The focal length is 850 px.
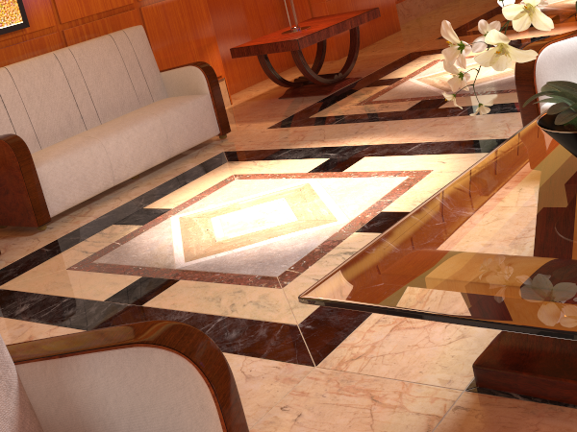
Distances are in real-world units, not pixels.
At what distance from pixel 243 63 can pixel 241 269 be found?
15.5 feet

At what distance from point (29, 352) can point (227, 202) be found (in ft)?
9.27

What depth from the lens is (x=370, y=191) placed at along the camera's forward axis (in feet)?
14.0

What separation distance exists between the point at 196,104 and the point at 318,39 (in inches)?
50.1

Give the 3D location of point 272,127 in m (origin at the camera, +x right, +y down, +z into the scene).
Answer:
(-0.12, -0.65, 6.19)

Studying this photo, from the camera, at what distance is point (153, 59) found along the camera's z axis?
6.16 metres

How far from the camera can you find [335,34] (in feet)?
22.1

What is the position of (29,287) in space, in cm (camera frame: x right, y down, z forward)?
(-124, 34, 406)

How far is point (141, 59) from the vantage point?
6.05 metres

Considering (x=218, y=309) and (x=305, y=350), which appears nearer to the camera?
(x=305, y=350)

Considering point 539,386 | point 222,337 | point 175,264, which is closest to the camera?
point 539,386

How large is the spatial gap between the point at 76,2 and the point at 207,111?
1.26 metres

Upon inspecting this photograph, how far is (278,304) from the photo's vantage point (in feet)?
10.6

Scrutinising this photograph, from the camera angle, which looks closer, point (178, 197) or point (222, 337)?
point (222, 337)

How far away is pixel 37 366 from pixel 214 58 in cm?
562

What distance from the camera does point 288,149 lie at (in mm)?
5456

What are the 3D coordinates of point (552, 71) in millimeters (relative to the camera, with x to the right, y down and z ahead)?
(1132, -623, 3682)

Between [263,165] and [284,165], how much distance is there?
0.55ft

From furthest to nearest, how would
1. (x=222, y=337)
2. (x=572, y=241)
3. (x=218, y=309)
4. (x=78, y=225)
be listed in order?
(x=78, y=225)
(x=218, y=309)
(x=222, y=337)
(x=572, y=241)

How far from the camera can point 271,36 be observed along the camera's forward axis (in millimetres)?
6955

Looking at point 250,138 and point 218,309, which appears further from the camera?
point 250,138

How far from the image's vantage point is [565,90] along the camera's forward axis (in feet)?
7.40

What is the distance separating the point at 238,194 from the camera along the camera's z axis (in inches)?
187
